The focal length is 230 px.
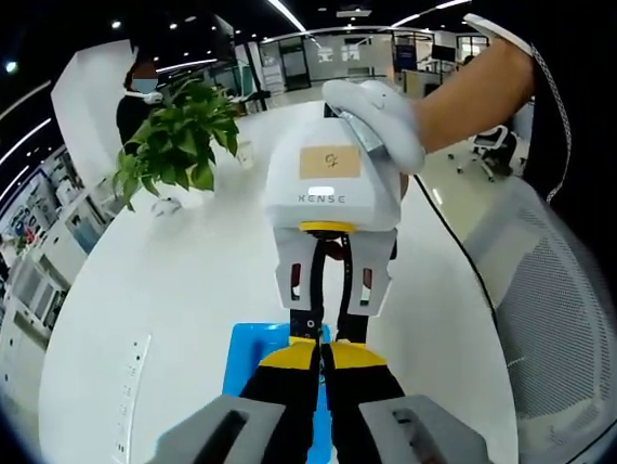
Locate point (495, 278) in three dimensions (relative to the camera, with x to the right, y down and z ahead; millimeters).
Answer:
(318, 76, 289)

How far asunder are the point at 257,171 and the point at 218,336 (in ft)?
1.711

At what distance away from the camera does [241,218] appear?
20.51 inches

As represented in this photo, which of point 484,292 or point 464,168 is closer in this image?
point 484,292

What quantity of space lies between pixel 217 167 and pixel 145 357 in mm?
709

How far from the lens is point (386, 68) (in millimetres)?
4276

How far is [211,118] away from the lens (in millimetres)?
468

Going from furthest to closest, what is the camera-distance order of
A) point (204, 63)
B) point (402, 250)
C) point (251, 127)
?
point (204, 63), point (251, 127), point (402, 250)

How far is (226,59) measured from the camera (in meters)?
4.052

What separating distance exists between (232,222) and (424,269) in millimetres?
419

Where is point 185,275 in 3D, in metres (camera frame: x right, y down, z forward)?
(-0.254, 0.088, 0.417)

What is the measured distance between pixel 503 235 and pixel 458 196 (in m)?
1.549

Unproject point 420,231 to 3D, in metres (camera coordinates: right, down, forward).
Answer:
(0.208, -0.002, 0.390)

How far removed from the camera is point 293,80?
15.962 ft

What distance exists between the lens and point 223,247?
1.503ft

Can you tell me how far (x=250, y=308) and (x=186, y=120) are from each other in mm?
408

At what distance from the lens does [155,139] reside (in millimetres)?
415

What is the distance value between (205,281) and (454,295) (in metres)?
0.429

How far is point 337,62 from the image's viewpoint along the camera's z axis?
4.379m

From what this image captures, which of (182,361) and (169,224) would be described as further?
(169,224)

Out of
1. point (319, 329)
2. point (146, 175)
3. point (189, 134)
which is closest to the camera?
point (319, 329)

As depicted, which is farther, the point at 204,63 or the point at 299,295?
the point at 204,63

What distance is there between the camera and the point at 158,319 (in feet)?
1.130
